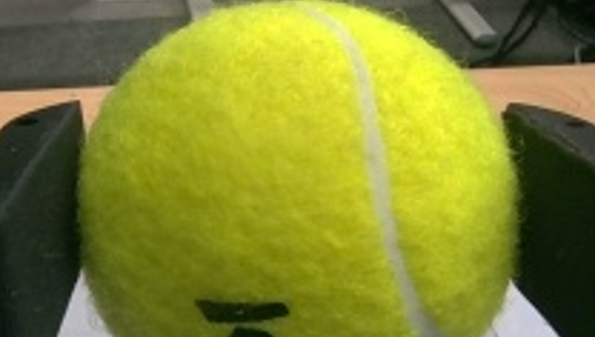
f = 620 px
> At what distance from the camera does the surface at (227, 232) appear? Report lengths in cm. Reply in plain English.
The range from the camera to the surface at (227, 232) is 7.9cm.
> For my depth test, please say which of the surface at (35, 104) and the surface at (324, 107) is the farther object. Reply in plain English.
Given the surface at (35, 104) and the surface at (324, 107), the farther one from the lens is the surface at (35, 104).
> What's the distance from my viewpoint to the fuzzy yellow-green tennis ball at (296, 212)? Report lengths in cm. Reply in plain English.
The distance between the lens and the fuzzy yellow-green tennis ball at (296, 212) is 7.8cm.
